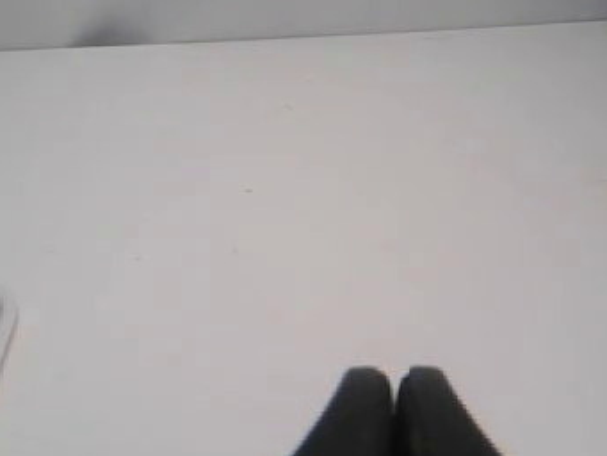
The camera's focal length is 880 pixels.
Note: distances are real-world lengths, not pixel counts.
Between the spot at (x=581, y=426) and the spot at (x=287, y=430), the distance is 5 inches.
From the lens, the spot at (x=472, y=196) is about 20 inches away.
The image puts the spot at (x=287, y=430) at a depth of 15 inches.
Ranking the spot at (x=581, y=426) and the spot at (x=29, y=63) by depth, the farther comes out as the spot at (x=29, y=63).
The distance from the camera to the spot at (x=145, y=382) is 16 inches.
Of the spot at (x=431, y=426) and the spot at (x=315, y=330), the camera is farther from the spot at (x=315, y=330).
Measured in 3D, the distance from the spot at (x=29, y=63) to the spot at (x=145, y=382) is 16 inches.
The 3D distance between the spot at (x=315, y=330) and the spot at (x=431, y=426) comes to 13 inches.
